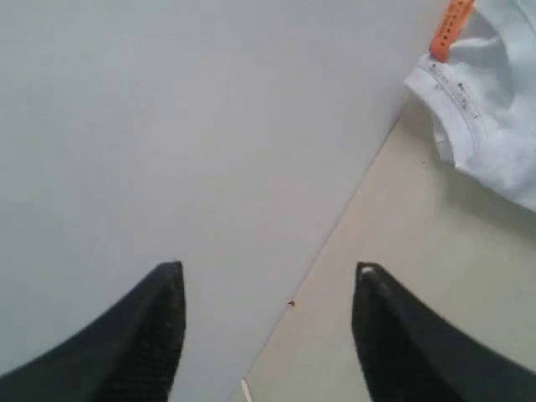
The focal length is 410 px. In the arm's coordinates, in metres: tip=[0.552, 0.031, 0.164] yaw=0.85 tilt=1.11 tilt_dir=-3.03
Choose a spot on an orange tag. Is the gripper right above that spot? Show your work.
Orange tag: pixel (456, 14)
Spot straight below the gripper: right of the picture
Error right in the picture ≈ -0.047 m
Error up in the picture ≈ 0.221 m
Picture right, in the arm's axes = (cos(yaw), sin(yaw)) = (cos(0.85), sin(0.85)) = (0.660, 0.751)
Picture up, in the arm's axes = (-sin(yaw), cos(yaw)) = (-0.751, 0.660)
Move = error right * picture right + error up * picture up = -0.047 * (0.660, 0.751) + 0.221 * (-0.751, 0.660) = (-0.197, 0.111) m
New position = tip + move = (0.552, 0.031) + (-0.197, 0.111) = (0.355, 0.142) m
Length of the move = sqrt((-0.197)^2 + 0.111^2) = 0.226 m
Lined up (within 0.02 m)? 0.226 >= 0.02, so no
